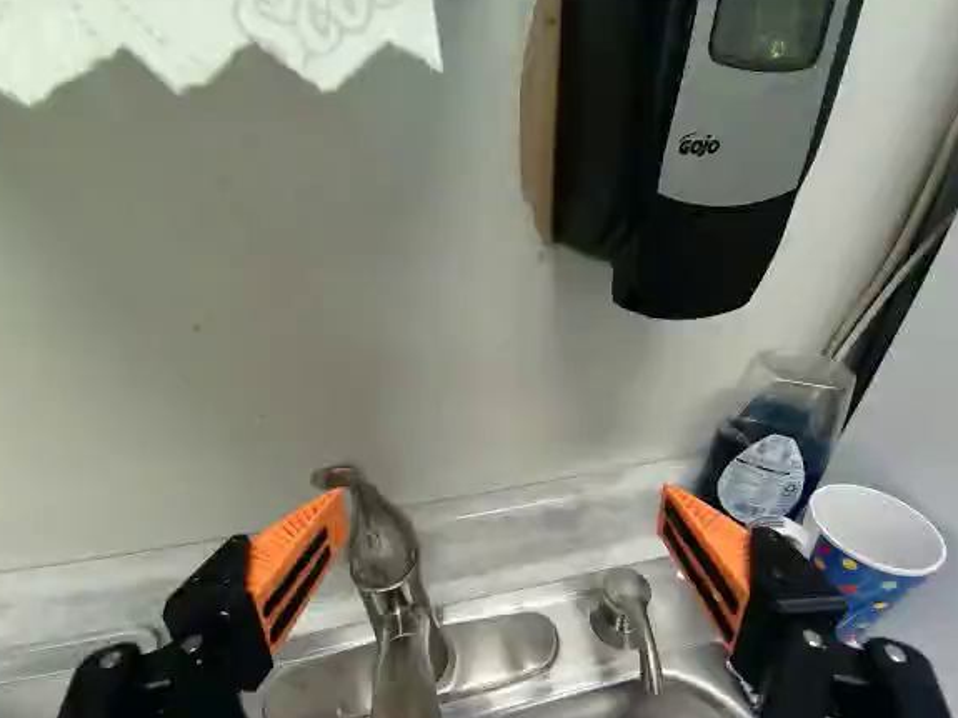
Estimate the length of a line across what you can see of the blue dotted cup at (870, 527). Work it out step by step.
Actual size ≈ 9.0 cm
Edge pixels: (857, 486), (896, 602)
Size in the image = √((896 − 857)² + (602 − 486)²) = 122 px
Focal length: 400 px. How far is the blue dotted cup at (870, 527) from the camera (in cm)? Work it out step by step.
Distance = focal length × actual size ÷ size in the image = 400 × 9.0 ÷ 122 = 29.5 cm
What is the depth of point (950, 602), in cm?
29.0
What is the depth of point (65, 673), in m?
0.347
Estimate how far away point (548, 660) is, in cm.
35.8
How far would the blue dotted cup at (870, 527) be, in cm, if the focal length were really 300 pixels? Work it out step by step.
Distance = focal length × actual size ÷ size in the image = 300 × 9.0 ÷ 122 = 22.1 cm
